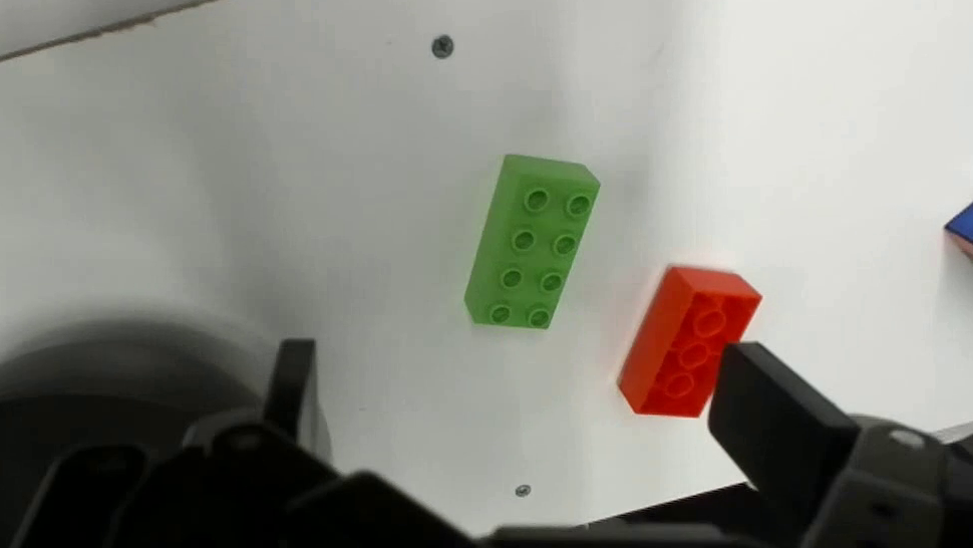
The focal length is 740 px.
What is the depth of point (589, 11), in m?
0.253
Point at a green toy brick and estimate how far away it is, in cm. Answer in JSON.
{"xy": [532, 244], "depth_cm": 28.1}
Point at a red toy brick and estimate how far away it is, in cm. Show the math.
Location: (685, 343)
Endpoints: (651, 414), (720, 271)
Span in pixels = √((720 - 651)² + (414 - 271)²) = 159 px
Physical span ≈ 6.9 cm
Distance from the camera = focal length · physical span / span in pixels = 740 · 6.9 / 159 = 32.1 cm
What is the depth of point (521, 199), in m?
0.273
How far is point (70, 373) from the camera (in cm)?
23.6
